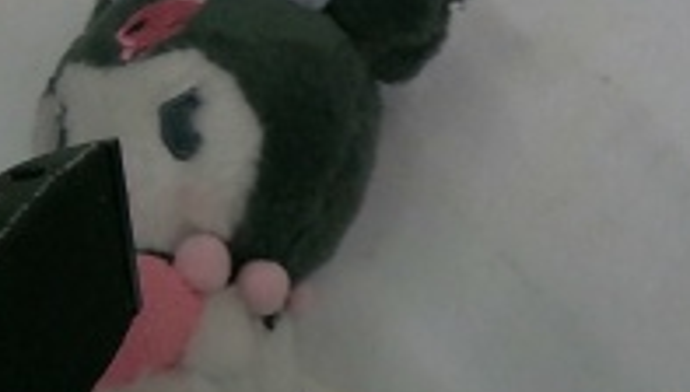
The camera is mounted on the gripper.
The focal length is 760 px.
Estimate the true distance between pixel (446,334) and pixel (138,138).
7.5 cm

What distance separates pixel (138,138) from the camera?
12.6 cm

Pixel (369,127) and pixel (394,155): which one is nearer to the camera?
Pixel (369,127)

